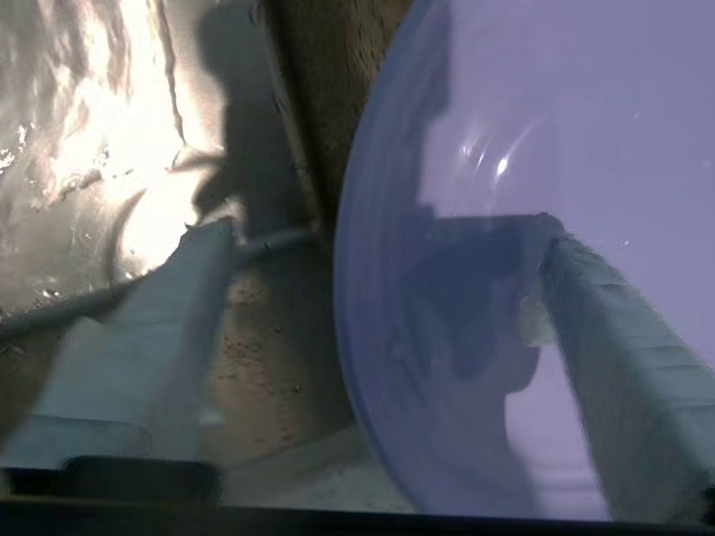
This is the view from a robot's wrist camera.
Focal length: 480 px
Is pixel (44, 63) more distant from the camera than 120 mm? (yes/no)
Yes.
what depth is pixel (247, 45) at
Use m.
0.325 m.
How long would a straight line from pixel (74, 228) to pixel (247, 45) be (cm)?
17.4 cm.
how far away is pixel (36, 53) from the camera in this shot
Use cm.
29.5 cm.
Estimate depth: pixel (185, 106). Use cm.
32.9 cm.
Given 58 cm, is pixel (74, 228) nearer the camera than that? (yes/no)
Yes.
